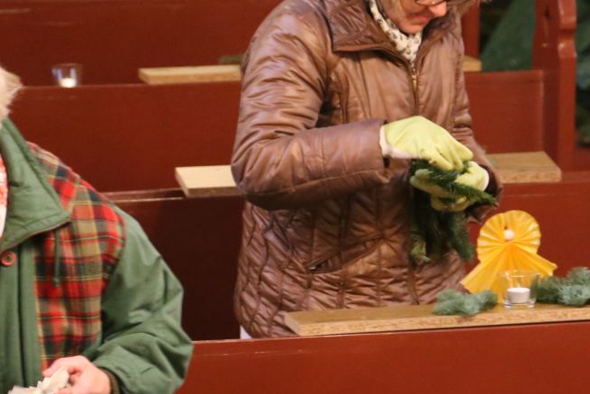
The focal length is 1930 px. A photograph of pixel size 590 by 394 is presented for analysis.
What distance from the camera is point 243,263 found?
3.51 m

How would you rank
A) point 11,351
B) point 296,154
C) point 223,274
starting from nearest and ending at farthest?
1. point 11,351
2. point 296,154
3. point 223,274

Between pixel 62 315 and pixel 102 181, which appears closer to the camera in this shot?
pixel 62 315

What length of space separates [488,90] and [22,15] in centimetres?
140

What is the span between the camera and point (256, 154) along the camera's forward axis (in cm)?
314

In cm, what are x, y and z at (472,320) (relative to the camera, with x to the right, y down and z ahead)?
(31, 21, 334)

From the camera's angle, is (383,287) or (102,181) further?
(102,181)

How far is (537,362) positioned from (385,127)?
522 mm

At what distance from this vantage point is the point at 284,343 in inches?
128

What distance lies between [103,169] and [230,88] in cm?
37

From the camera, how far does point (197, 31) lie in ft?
18.5

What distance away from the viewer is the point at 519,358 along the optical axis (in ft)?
11.0

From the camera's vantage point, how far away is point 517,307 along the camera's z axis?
337 centimetres

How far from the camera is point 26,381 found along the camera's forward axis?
2.47 meters

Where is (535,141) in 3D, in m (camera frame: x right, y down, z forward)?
(0.63, -0.15, 5.05)

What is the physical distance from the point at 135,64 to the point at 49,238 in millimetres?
3219

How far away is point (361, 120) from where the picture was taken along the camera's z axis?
3221 millimetres

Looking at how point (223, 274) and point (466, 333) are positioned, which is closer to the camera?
point (466, 333)

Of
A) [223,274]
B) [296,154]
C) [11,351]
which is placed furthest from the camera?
[223,274]

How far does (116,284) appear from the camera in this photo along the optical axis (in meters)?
2.55

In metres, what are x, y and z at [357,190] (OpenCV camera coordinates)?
(0.10, -0.01, 3.17)

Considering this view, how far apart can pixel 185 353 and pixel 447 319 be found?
2.80 ft

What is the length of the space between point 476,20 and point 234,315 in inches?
77.7
